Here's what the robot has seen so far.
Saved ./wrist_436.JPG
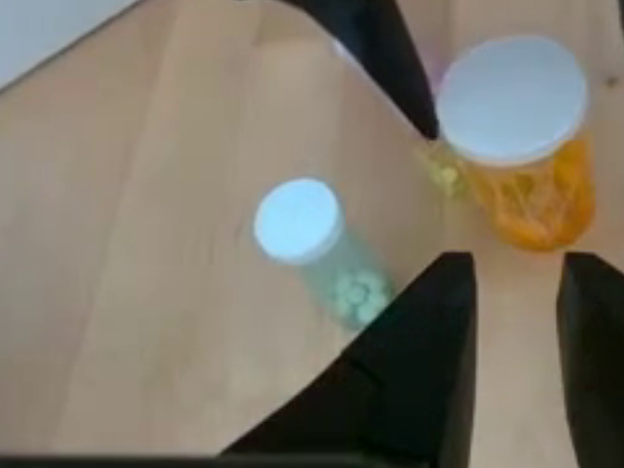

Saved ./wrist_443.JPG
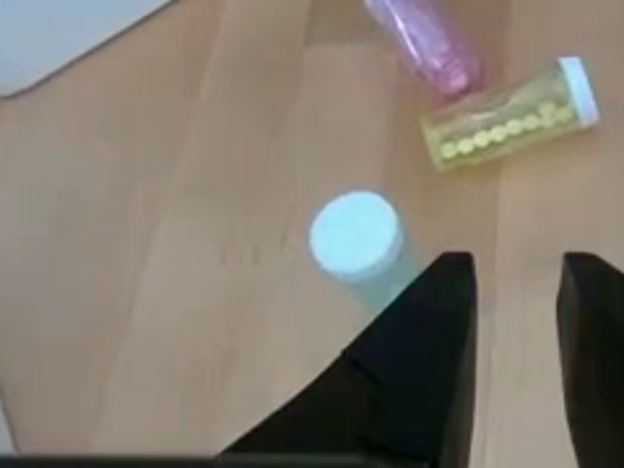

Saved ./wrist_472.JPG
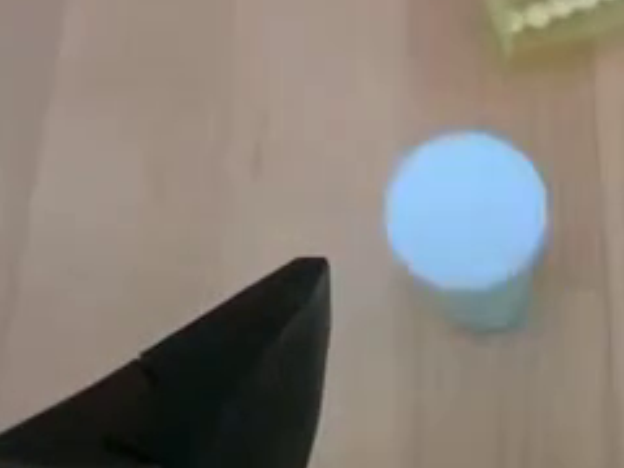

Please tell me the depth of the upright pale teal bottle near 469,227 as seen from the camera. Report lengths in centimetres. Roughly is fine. about 13 cm
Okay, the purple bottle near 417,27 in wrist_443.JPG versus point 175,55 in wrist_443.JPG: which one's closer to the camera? the purple bottle near 417,27 in wrist_443.JPG
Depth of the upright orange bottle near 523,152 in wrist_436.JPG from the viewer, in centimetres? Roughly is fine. about 23 cm
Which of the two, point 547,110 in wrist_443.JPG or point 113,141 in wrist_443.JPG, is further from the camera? point 113,141 in wrist_443.JPG
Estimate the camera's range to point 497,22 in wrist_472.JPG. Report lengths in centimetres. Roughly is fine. about 20 cm
